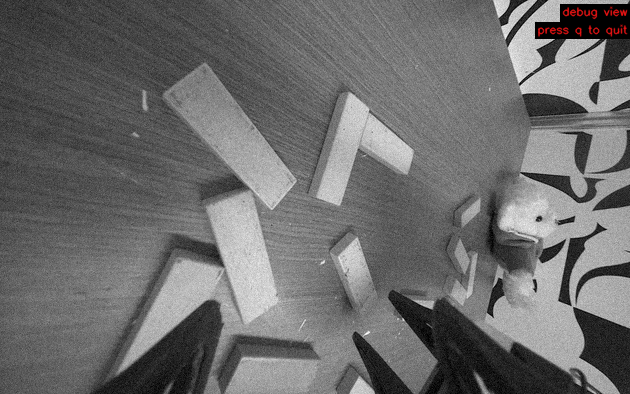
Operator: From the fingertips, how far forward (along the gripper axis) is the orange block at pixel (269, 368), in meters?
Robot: Approx. 0.034 m.
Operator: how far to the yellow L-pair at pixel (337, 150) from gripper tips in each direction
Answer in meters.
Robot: You'd move 0.015 m right, 0.031 m up and 0.119 m forward.
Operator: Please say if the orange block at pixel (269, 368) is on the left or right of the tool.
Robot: Should be left.
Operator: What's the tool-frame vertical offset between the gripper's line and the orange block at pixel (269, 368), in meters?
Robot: The orange block at pixel (269, 368) is 0.111 m down.
